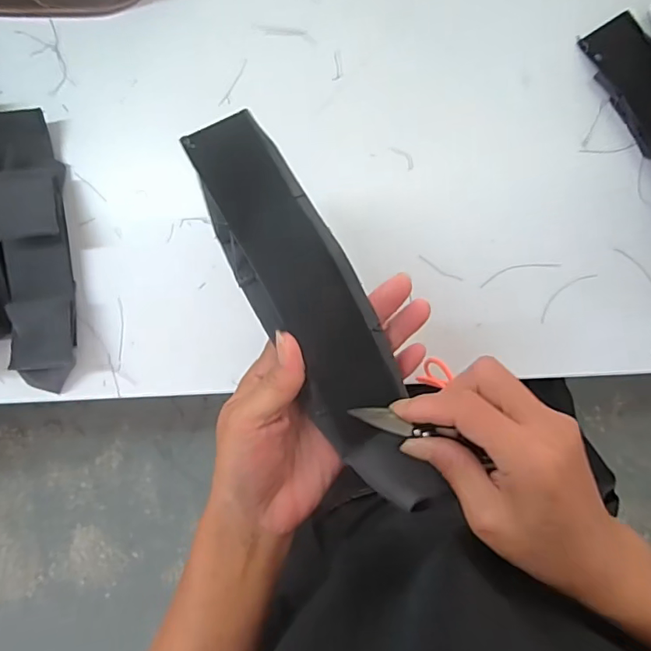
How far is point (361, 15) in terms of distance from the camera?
372 millimetres

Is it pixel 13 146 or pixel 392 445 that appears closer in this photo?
pixel 392 445

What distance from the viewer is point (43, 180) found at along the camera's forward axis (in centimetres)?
36.6

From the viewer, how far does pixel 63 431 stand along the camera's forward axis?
1211 mm

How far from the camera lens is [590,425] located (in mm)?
1180

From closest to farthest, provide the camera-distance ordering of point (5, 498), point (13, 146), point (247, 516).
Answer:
point (247, 516), point (13, 146), point (5, 498)

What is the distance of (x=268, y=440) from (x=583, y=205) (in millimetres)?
305

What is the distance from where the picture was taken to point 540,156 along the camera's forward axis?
1.259ft

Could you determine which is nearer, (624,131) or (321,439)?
(321,439)

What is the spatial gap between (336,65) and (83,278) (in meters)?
0.260

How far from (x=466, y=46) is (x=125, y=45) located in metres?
0.263

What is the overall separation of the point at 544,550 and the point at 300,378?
13.4 centimetres

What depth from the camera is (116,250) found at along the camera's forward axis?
0.390 metres

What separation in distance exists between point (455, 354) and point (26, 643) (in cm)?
156.6

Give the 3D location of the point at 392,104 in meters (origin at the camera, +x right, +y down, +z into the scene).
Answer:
(0.050, -0.168, 0.378)

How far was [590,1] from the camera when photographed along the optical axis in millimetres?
380

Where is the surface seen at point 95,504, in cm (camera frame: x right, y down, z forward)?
(-58.3, 45.4, 125.2)

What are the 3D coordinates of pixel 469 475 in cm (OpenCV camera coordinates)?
(7.0, 7.3, 25.0)

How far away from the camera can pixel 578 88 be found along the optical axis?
1.239 ft

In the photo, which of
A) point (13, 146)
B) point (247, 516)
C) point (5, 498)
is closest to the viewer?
point (247, 516)

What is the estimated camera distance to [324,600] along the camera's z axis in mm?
256

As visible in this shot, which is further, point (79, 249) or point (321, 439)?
point (79, 249)

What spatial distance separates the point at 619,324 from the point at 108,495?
122.6cm
